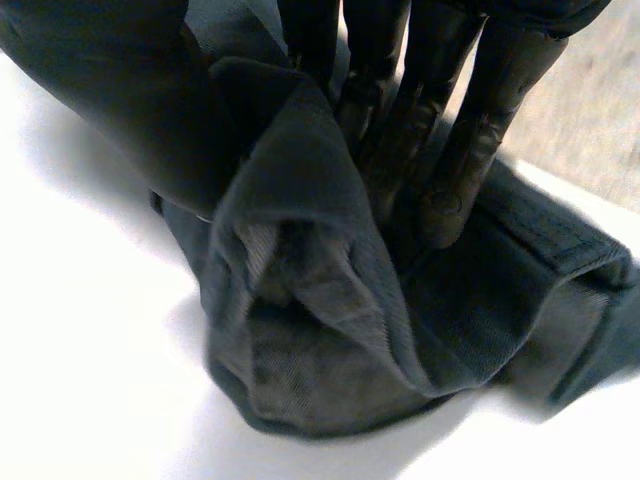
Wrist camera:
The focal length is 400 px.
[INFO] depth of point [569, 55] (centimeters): 52.8
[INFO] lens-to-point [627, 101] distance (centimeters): 50.1
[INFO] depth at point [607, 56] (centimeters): 50.4
